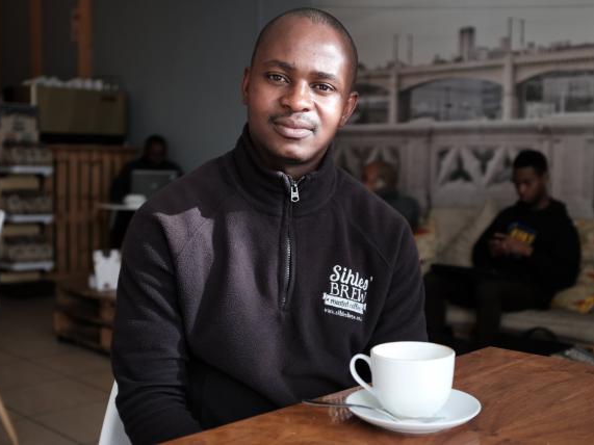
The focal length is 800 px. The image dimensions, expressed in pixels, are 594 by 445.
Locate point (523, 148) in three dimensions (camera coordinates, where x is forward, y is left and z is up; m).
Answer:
(4.89, -1.40, 0.46)

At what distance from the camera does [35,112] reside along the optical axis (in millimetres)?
6838

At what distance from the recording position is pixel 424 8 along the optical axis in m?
5.34

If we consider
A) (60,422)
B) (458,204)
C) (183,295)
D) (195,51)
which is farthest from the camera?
(195,51)

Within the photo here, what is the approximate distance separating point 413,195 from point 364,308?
13.9ft

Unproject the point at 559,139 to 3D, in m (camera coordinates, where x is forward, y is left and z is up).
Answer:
(4.69, -1.55, 0.49)

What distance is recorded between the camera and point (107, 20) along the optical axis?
25.3 ft

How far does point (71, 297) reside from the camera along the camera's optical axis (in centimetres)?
517

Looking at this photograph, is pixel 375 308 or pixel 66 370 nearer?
pixel 375 308

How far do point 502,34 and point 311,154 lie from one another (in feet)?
12.9

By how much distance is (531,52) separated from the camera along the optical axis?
15.8 feet

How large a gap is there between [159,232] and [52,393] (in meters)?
2.93

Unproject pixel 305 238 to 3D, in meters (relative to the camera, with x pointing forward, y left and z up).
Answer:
(1.35, -0.01, -0.03)

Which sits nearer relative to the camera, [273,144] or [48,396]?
[273,144]

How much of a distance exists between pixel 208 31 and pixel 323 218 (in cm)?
556

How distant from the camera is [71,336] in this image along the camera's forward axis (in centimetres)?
501

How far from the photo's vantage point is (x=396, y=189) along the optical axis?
212 inches

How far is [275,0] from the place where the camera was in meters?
6.10

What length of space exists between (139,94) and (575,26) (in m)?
4.22

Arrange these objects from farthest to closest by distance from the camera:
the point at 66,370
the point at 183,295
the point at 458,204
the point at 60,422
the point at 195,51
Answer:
the point at 195,51 → the point at 458,204 → the point at 66,370 → the point at 60,422 → the point at 183,295

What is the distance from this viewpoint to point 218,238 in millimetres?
1321

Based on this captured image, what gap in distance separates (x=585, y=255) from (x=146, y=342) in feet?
11.2

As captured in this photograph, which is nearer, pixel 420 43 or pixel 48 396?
pixel 48 396
